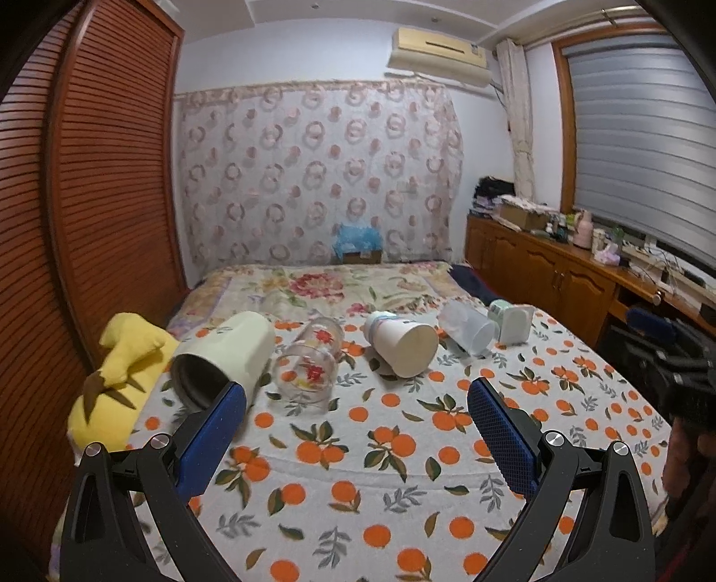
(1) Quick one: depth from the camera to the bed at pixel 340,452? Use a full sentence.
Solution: Relative to the camera, the bed at pixel 340,452 sits at a depth of 23 cm.
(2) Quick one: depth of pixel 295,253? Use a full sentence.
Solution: Relative to the camera, pixel 295,253 sits at a depth of 219 cm.
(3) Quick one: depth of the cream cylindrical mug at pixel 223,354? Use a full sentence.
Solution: Relative to the camera, the cream cylindrical mug at pixel 223,354 sits at a depth of 24 cm.
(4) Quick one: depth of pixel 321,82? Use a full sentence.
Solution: Relative to the camera, pixel 321,82 sits at a depth of 162 cm.
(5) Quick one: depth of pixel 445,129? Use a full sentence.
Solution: Relative to the camera, pixel 445,129 sits at a depth of 188 cm.
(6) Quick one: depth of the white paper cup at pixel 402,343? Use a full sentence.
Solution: Relative to the camera, the white paper cup at pixel 402,343 sits at a depth of 31 cm.
